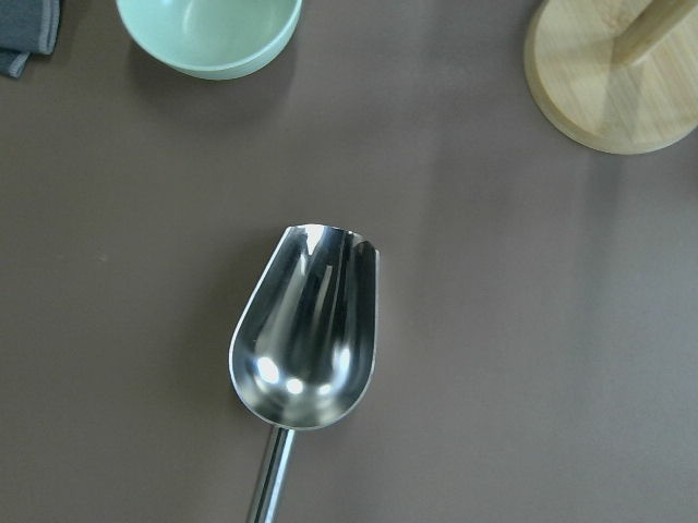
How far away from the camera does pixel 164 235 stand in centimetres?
39.4

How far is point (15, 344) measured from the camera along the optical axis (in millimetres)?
390

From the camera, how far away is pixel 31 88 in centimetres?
41.1

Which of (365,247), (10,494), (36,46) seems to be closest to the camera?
(365,247)

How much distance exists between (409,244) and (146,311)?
209 mm

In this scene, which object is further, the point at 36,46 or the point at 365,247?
the point at 36,46

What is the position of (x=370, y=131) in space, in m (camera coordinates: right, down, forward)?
(0.016, -0.101, 0.395)

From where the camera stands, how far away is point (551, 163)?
0.386m

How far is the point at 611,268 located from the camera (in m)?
0.376

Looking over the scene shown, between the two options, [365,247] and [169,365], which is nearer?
[365,247]

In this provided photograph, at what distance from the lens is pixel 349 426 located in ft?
1.226

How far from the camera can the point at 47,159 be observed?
1.327 ft

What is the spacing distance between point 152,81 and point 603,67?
351 millimetres

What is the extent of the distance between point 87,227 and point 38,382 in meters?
0.125

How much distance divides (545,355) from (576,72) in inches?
8.40

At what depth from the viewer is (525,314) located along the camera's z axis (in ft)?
1.234

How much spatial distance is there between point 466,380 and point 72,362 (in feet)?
0.983

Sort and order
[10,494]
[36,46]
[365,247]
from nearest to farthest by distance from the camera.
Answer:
[365,247], [10,494], [36,46]

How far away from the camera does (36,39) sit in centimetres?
40.4

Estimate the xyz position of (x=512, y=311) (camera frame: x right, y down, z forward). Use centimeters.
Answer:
(12.1, 3.8, 37.7)

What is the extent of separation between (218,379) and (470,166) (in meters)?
0.252

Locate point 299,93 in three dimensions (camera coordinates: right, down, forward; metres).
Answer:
(-0.040, -0.133, 0.401)
